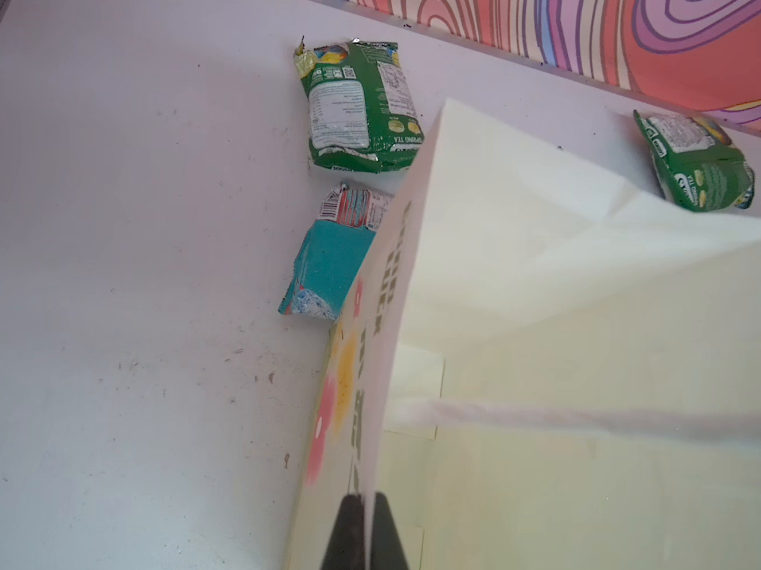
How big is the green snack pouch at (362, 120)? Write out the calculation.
Real size ≈ 13.5 cm
Edge pixels: (349, 42), (371, 172)
Size in pixels = sqrt((371 - 349)^2 + (172 - 42)^2) = 132 px
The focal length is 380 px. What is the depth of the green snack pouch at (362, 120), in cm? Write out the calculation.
Depth = focal length * real size / size in pixels = 380 * 13.5 / 132 = 38.9 cm
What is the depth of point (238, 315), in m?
0.33
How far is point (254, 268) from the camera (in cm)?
34.7
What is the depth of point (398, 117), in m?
0.39
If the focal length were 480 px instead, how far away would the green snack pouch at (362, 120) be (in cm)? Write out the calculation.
Depth = focal length * real size / size in pixels = 480 * 13.5 / 132 = 49.1 cm
